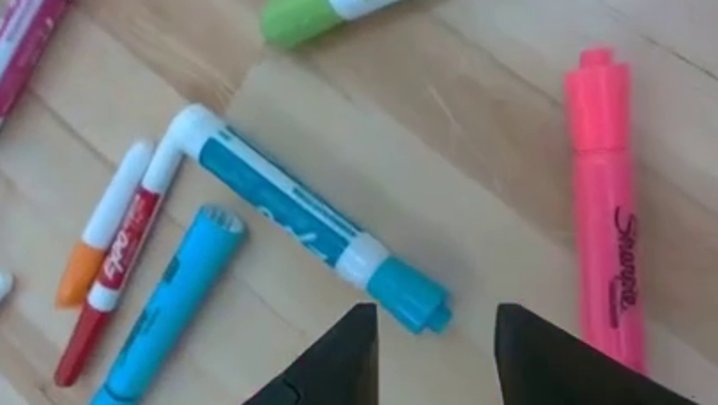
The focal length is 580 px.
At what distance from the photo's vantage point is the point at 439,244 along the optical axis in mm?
196

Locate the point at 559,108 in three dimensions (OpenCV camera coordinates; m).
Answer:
(0.063, -0.029, 0.177)

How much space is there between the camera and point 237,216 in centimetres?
22.6

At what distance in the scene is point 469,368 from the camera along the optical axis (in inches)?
7.68

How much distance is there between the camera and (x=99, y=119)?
249 millimetres

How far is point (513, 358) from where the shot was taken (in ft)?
0.30

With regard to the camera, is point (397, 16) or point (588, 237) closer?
point (588, 237)

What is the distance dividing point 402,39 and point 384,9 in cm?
1.2

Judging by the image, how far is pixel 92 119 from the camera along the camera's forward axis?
0.25 meters

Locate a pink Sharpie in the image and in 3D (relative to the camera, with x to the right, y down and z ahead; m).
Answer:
(603, 206), at (0.071, 0.001, 0.162)

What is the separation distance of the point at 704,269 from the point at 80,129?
0.805 ft

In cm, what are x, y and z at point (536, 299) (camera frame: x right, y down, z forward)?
(5.8, 3.2, 18.5)

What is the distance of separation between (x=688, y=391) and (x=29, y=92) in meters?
0.29

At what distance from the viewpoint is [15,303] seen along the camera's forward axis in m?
0.28

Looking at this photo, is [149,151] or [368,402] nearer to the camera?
[368,402]

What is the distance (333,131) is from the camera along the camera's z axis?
20.8cm

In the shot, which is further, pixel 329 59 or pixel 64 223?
pixel 64 223

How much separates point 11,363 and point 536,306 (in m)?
0.26
